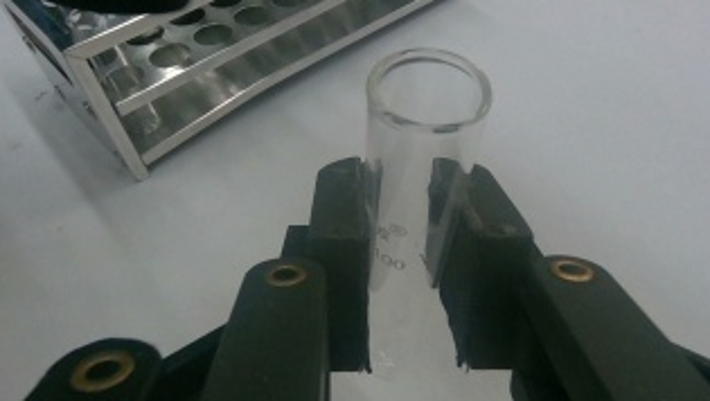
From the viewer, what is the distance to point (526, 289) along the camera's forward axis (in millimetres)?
75

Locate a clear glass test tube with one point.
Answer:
(418, 172)

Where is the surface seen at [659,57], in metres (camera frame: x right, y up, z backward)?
(0.178, 0.084, -0.281)

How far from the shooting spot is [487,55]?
0.947 ft

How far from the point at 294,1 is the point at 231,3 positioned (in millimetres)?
33

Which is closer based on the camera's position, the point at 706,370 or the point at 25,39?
the point at 706,370

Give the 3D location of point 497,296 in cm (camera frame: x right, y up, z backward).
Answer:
(2.3, -1.6, -7.9)

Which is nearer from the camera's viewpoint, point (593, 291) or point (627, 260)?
point (593, 291)

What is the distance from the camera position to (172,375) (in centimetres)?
6.4

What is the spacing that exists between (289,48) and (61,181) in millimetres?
130

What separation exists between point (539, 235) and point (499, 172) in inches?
1.49

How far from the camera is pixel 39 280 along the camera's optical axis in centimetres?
20.2

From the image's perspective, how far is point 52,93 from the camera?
0.280 metres

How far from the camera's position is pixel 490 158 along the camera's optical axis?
235 millimetres

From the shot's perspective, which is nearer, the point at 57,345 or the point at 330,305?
the point at 330,305

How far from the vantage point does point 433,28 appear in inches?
12.17

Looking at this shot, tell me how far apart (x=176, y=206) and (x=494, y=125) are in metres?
0.160

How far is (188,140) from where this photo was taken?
25.2cm
